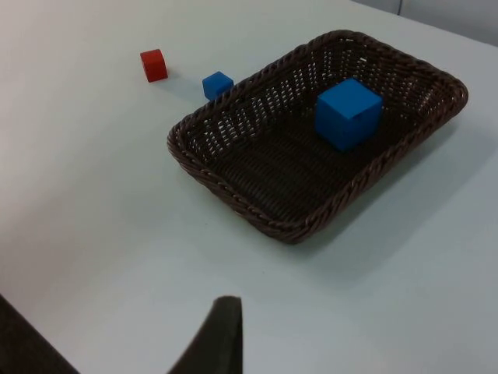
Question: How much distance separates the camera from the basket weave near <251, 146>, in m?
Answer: 0.549 m.

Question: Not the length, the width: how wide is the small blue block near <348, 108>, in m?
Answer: 0.076 m.

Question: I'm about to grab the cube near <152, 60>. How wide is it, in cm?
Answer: 3.0 cm.

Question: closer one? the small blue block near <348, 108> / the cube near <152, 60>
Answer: The small blue block.

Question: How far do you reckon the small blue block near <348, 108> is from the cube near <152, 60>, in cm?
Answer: 29.1 cm.

